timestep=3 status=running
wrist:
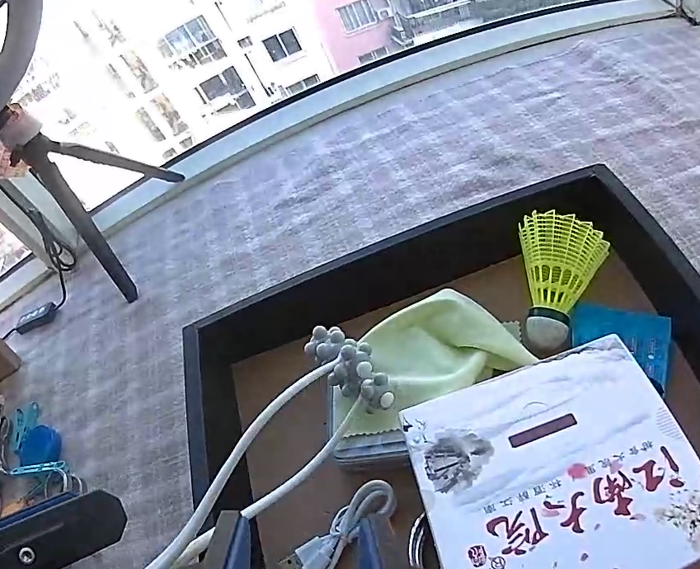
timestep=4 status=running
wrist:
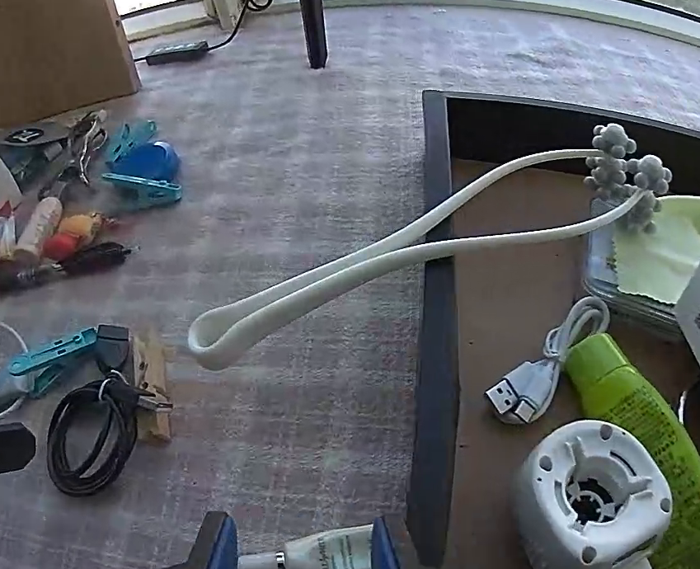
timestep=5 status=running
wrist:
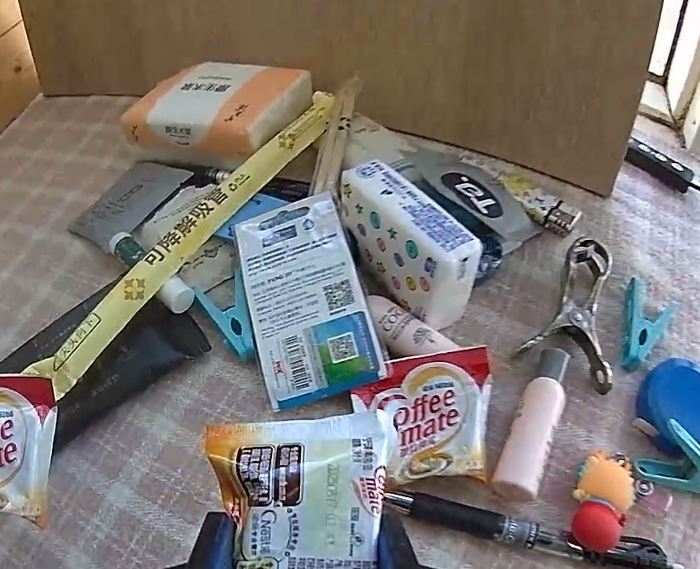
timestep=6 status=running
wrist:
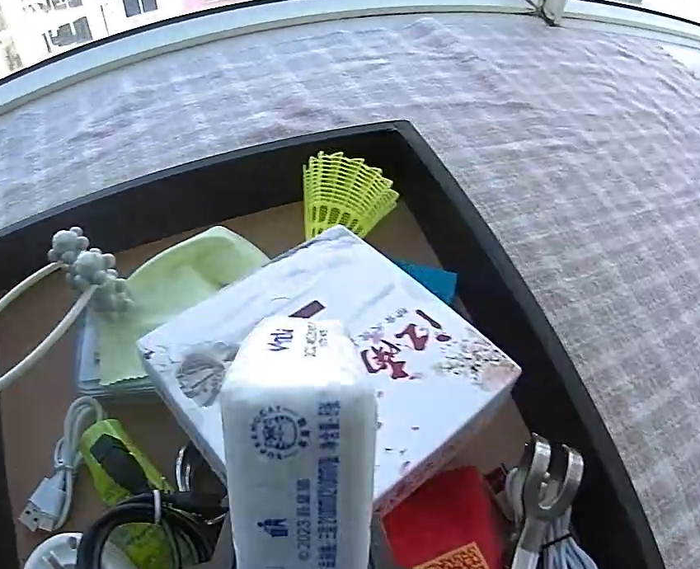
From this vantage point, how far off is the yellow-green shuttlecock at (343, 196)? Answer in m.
0.289
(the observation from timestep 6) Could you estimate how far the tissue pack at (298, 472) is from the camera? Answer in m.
0.074
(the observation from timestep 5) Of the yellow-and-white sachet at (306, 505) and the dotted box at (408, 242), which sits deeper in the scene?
dotted box
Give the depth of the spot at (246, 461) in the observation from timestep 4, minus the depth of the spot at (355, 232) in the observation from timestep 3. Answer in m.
-0.205
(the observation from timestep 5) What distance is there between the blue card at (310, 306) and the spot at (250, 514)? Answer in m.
0.141
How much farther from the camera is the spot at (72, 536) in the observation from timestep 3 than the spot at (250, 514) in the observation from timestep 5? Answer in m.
0.026
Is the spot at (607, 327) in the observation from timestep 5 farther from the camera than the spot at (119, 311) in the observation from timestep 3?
no
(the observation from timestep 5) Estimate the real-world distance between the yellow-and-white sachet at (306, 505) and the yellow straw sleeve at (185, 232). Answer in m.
0.190
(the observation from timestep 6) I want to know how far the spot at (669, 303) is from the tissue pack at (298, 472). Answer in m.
0.355
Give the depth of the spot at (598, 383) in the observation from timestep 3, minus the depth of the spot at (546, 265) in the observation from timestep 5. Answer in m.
-0.060
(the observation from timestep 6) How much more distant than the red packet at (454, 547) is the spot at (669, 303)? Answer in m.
0.145
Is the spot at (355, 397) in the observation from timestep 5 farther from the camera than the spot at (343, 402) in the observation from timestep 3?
no
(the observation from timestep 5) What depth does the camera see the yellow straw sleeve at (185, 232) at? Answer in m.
0.255
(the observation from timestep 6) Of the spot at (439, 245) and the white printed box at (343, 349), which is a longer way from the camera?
spot at (439, 245)
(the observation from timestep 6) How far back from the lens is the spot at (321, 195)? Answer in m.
0.291
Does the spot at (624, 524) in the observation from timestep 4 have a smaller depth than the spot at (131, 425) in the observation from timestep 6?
yes
